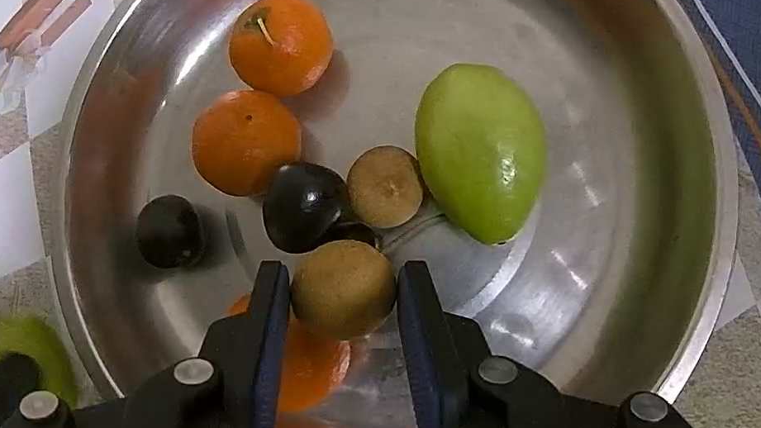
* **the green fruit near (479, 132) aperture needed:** 3.8 cm
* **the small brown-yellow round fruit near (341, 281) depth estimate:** 11.7 cm
